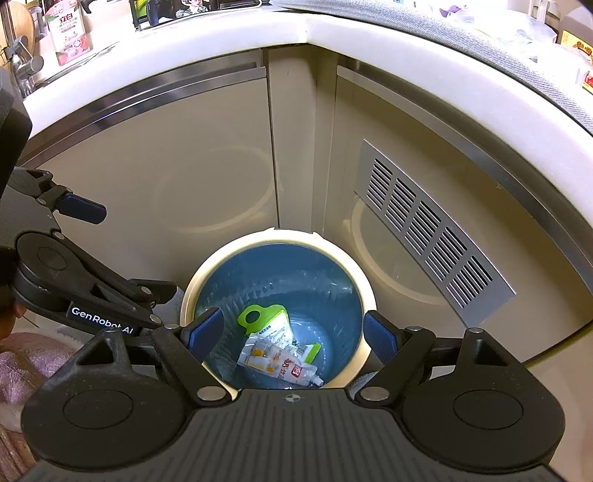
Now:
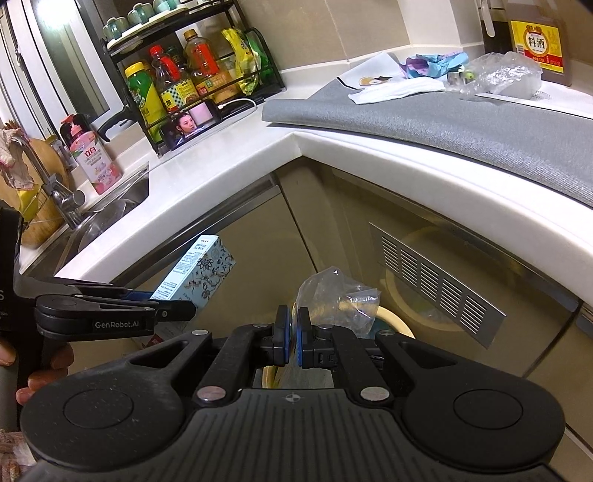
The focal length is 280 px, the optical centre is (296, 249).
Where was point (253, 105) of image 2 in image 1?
[258, 4]
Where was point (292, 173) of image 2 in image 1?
[285, 61]
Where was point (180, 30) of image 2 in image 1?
out of view
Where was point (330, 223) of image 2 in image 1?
[309, 134]
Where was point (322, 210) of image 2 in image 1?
[304, 115]
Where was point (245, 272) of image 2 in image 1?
[192, 163]
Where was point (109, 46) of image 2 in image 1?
out of view
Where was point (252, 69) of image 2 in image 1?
out of view
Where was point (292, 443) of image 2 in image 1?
on the gripper
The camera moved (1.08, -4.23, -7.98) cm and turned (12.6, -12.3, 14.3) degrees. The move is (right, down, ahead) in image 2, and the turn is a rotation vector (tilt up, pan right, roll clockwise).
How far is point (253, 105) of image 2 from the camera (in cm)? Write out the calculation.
Match in image 1: (258, 4)
Lens distortion: too large to triangulate
Depth: about 67.2 cm
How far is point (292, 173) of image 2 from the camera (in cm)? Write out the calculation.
Match in image 1: (285, 61)
Lens distortion: too large to triangulate
Depth: about 39.0 cm
